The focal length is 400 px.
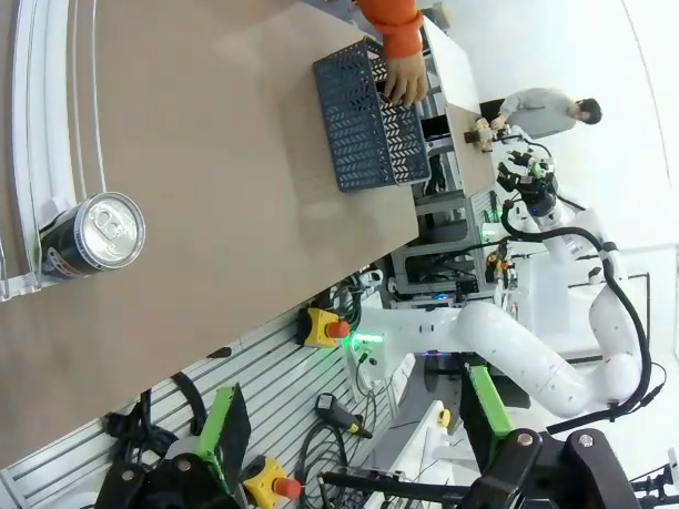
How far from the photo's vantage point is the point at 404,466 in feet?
3.258

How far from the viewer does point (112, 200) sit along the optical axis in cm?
25.5

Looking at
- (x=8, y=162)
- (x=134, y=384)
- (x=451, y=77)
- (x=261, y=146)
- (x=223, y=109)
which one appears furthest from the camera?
(x=451, y=77)

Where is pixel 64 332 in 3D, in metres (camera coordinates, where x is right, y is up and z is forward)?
(-0.273, -0.076, 0.331)

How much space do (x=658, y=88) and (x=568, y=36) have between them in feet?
3.526

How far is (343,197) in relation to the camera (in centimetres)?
80.7

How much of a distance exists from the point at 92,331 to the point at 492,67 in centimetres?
436.6

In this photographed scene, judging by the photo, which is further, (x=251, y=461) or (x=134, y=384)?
(x=251, y=461)

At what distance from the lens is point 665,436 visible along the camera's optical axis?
7.480 ft

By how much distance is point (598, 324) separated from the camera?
0.779m

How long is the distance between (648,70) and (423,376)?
147.22 inches

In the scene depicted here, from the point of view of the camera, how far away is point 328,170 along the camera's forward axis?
2.523 ft

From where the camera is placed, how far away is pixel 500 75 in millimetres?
3709

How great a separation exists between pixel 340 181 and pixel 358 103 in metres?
0.159

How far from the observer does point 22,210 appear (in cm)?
29.6

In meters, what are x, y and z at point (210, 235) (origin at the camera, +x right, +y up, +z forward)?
(-0.170, 0.025, 0.512)

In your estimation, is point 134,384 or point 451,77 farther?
point 451,77

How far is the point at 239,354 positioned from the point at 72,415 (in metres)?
0.398

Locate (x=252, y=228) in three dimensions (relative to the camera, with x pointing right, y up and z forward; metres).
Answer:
(-0.127, 0.037, 0.580)

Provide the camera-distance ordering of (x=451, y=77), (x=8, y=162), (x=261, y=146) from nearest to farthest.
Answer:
(x=8, y=162)
(x=261, y=146)
(x=451, y=77)

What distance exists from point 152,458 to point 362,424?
0.615 meters

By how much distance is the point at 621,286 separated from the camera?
0.761 m
